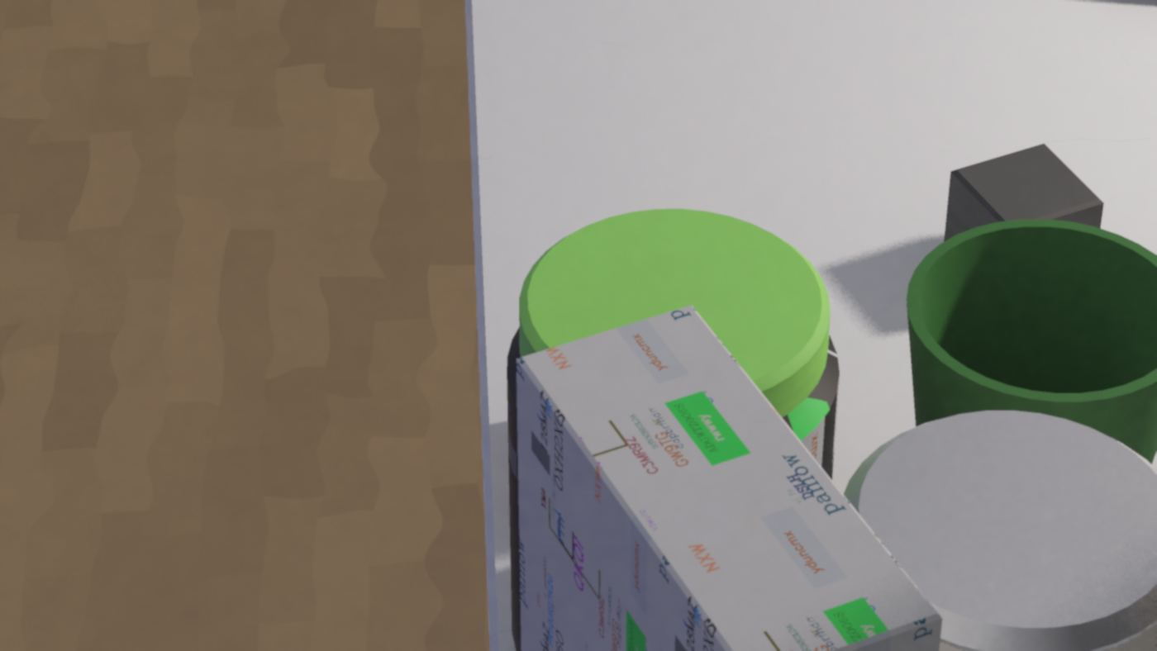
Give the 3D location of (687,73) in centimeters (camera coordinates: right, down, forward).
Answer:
(3.4, -7.8, 95.6)

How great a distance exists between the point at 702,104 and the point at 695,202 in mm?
50

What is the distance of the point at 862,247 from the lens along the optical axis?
0.89 m

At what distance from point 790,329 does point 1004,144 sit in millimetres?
257

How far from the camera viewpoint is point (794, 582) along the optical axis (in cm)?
54.1

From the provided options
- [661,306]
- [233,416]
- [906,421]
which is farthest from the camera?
[233,416]

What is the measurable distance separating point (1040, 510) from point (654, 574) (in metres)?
0.12

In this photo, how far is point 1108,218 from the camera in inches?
35.40

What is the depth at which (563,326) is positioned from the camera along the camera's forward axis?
0.69m

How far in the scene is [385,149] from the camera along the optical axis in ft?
7.04

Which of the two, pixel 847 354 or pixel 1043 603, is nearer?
pixel 1043 603

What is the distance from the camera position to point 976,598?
622 millimetres

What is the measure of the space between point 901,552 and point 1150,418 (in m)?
0.12

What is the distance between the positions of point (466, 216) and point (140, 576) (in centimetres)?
39.1

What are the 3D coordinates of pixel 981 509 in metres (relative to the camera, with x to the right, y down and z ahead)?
(0.084, 0.038, 0.643)

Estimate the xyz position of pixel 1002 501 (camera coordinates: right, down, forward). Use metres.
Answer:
(0.088, 0.037, 0.644)

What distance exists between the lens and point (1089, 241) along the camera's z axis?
76.0 cm

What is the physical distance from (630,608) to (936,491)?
4.07 inches

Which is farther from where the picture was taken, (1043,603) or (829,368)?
(829,368)

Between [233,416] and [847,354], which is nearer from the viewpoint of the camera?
[847,354]

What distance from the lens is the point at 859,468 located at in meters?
0.66

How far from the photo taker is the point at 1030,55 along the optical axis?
96.3 centimetres

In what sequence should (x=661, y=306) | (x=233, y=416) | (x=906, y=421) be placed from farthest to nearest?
(x=233, y=416) → (x=906, y=421) → (x=661, y=306)
